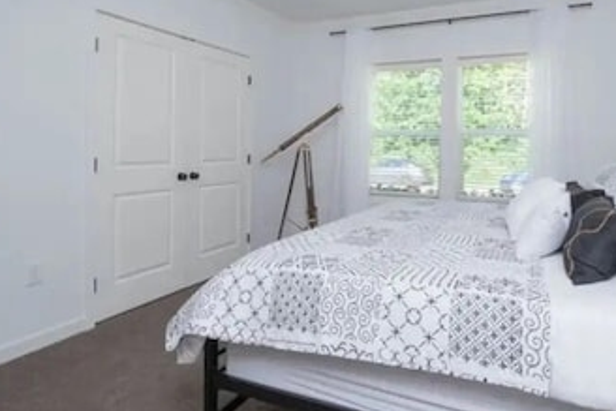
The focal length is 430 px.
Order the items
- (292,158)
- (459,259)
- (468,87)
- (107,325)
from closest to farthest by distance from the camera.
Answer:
(459,259)
(107,325)
(468,87)
(292,158)

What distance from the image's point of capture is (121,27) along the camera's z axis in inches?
117

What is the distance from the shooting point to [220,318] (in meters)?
1.64

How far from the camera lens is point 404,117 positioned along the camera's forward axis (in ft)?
13.3

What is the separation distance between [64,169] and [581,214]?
2.79 meters

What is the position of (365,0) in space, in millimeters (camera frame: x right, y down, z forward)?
(539, -1873, 3652)

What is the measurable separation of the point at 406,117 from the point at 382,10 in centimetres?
106

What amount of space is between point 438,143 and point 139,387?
2.93m

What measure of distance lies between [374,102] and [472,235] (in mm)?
2468

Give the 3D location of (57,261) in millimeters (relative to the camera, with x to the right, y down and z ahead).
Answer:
(-1410, 281, 2851)

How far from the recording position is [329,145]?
14.7 feet

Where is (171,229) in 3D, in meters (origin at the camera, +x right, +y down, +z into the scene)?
(-0.99, 0.14, 3.58)

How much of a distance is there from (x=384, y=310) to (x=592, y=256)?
698 millimetres

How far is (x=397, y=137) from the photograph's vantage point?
4.14 metres

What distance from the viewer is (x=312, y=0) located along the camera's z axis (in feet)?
12.3

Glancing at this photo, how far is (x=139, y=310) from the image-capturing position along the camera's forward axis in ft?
11.0

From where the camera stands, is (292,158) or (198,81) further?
(292,158)

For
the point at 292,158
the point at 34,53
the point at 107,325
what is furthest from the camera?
the point at 292,158

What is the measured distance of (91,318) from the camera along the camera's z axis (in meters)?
3.07

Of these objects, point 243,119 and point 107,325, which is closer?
point 107,325

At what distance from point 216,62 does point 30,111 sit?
1.53 m

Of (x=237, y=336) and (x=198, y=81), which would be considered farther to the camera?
(x=198, y=81)

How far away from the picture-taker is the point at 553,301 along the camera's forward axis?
3.95ft
